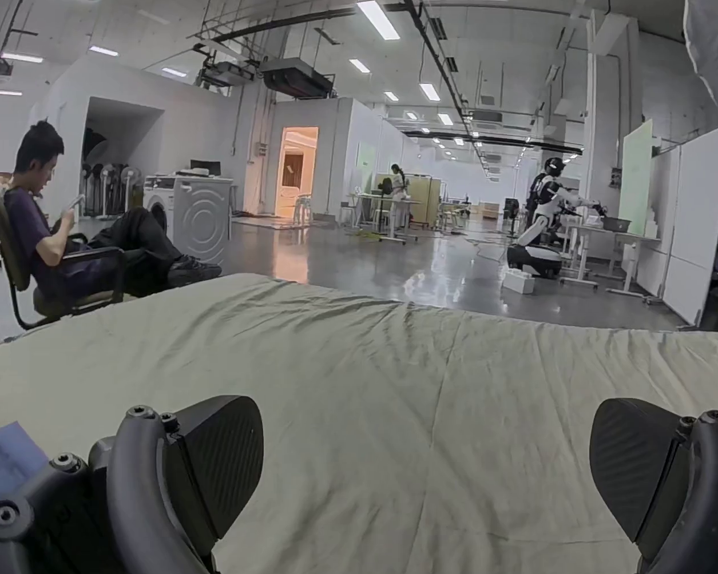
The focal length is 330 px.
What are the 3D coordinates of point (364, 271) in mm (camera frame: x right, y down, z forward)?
(61, -167, 3635)

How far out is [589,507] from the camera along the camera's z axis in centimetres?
27.6

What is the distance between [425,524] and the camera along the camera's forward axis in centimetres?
30.1

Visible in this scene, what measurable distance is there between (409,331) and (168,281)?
105.3 centimetres

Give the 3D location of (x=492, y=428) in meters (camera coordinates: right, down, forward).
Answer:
(0.199, 0.231, 0.459)

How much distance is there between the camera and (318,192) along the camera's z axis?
24.077 ft

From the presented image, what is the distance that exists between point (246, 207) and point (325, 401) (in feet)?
24.704

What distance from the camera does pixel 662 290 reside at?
7.878 ft

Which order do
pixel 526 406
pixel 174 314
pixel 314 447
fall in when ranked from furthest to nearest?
pixel 174 314 > pixel 526 406 > pixel 314 447

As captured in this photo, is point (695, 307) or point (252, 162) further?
point (252, 162)

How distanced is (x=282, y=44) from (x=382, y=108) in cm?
303.9

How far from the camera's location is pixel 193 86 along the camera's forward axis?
5917 mm

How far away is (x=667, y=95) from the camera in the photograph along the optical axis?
3615mm

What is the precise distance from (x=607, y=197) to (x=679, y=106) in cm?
305.3

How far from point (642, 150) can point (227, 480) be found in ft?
14.900

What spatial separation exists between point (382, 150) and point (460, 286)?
5.682 meters

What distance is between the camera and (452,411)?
0.510m

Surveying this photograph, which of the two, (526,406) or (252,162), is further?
(252,162)

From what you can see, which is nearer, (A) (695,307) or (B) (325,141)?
(A) (695,307)

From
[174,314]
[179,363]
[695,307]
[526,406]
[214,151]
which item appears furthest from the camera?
[214,151]

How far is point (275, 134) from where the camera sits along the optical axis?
24.217 ft

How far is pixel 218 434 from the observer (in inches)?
3.28

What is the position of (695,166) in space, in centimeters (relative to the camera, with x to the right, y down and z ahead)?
(299.7, -101.8, 167.7)
